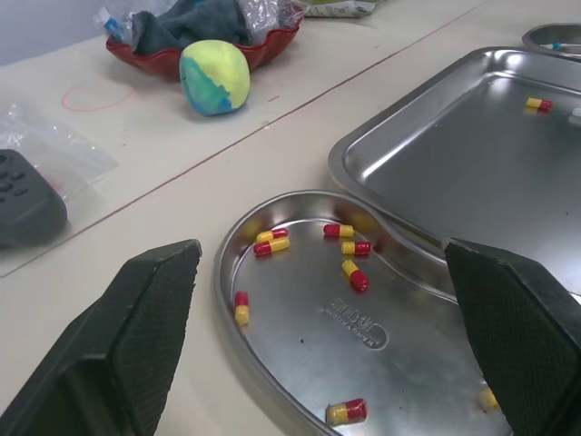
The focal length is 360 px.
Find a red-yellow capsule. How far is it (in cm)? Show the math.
Pixel: (351, 412)
Endpoints: (326, 417), (366, 409)
Size in pixels = √((366 - 326)² + (417 - 409)²) = 41 px
True size ≈ 1.8 cm
Distance = focal length × true size / size in pixels = 360 × 1.8 / 41 = 15.8 cm
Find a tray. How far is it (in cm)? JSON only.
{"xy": [320, 344], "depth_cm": 18.2}
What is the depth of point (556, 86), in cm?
35.6
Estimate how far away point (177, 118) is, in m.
0.357
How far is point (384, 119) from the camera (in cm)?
29.5
